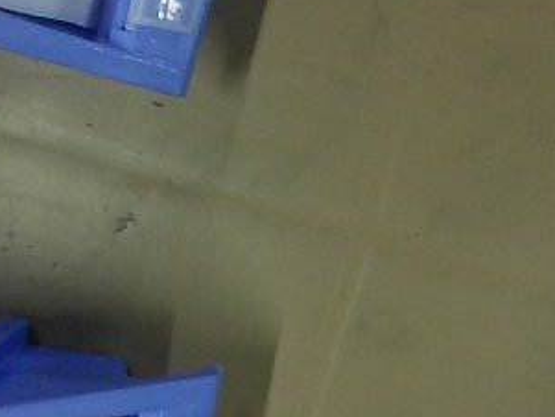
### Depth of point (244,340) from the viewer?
From where the picture was taken, point (244,340) is about 43.1 cm away.

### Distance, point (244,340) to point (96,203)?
distance from point (244,340) to point (96,203) is roughly 10.0 cm

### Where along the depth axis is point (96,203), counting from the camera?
The distance between the lens and point (96,203) is 42.4 cm.

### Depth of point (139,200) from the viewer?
Point (139,200) is at a depth of 42.3 cm.

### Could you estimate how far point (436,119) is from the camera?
Point (436,119) is at a depth of 41.3 cm.

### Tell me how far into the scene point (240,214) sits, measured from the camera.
The camera is separated from point (240,214) by 42.3 cm.

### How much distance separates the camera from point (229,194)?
Relative to the camera, point (229,194) sits at a depth of 42.1 cm.

